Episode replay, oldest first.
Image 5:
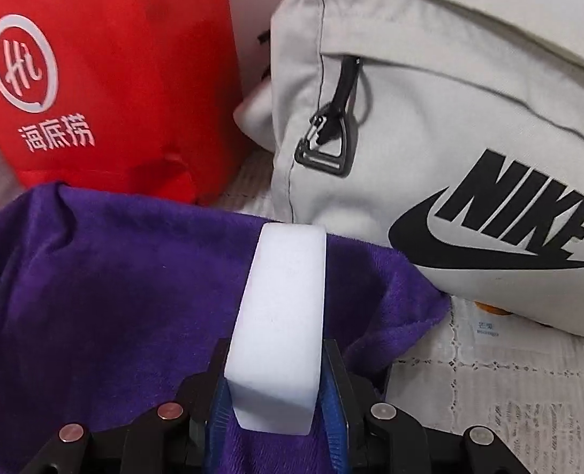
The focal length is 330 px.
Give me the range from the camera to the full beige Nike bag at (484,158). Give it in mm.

134 mm

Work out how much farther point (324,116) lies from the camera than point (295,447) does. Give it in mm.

33 mm

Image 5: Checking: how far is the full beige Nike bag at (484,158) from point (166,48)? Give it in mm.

178 mm

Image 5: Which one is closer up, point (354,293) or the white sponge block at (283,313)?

The white sponge block at (283,313)

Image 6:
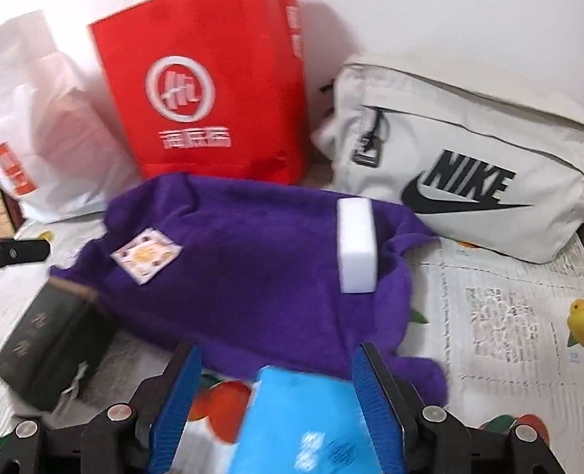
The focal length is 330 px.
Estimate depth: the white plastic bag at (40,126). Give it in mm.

316 mm

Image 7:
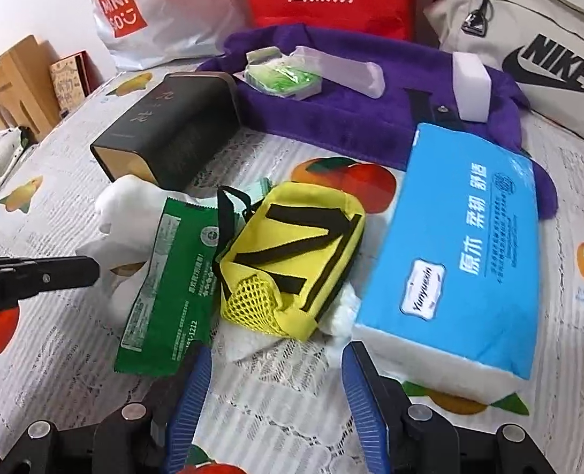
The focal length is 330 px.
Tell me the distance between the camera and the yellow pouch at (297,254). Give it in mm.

193 mm

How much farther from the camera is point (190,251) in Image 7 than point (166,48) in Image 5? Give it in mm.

49 mm

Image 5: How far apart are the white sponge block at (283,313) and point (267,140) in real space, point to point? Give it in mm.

148 mm

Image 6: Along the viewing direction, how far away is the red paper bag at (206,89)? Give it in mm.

329 mm

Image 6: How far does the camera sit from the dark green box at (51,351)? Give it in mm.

206 mm

